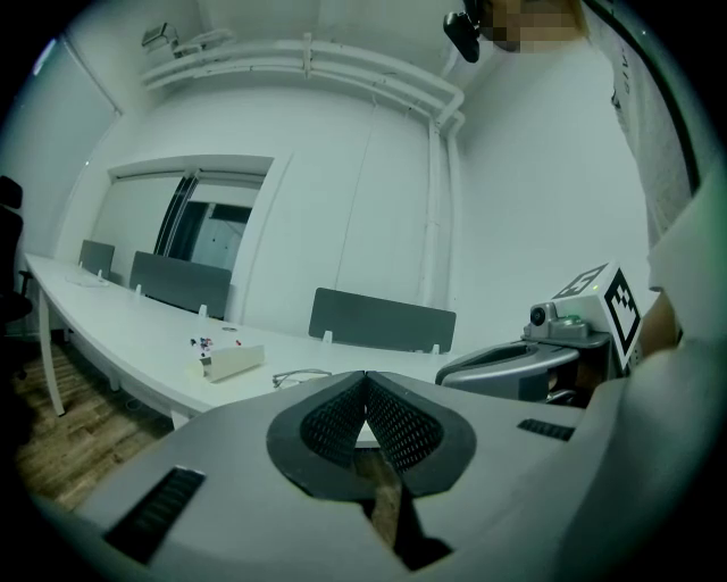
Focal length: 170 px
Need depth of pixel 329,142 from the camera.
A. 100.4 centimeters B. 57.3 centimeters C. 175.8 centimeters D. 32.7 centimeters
A.
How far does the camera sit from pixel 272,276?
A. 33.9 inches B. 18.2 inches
A.
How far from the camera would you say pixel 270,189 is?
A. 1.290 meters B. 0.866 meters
B.
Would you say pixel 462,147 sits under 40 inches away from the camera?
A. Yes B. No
B.
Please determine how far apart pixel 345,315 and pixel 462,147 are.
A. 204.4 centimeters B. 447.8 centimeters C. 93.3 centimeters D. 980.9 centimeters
A.
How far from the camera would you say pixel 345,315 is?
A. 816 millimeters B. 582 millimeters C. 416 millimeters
A.
